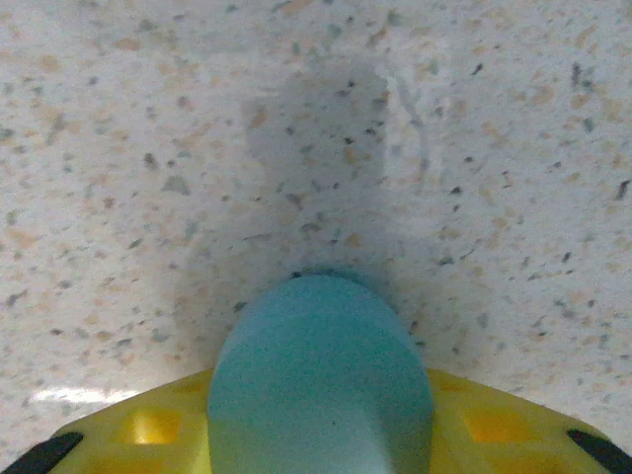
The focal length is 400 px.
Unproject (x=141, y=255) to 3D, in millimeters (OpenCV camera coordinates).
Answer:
(-38, 4, 86)

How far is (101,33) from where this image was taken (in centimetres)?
7.6

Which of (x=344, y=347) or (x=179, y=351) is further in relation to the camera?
(x=179, y=351)

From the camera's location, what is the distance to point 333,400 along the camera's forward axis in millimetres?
67

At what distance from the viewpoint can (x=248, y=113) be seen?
7.9 cm

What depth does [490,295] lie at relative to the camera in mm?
89

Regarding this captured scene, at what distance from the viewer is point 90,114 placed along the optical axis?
7.9cm

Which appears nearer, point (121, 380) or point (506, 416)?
point (506, 416)

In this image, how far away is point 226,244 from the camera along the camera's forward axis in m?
0.086

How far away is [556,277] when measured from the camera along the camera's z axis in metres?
0.088

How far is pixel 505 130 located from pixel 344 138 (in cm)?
3.3

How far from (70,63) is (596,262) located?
11.8cm

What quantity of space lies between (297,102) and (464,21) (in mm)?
35

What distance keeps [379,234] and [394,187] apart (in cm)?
1.0

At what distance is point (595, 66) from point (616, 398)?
3.07 inches

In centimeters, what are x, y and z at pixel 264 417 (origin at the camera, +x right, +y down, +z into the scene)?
(-0.9, 3.1, 6.7)

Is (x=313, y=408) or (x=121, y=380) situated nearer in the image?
(x=313, y=408)

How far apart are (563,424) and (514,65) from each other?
0.216 ft

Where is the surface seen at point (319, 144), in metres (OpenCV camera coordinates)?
(0.001, -0.019, 0.081)

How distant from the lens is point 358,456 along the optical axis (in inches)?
2.68

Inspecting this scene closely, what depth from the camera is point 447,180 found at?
83mm
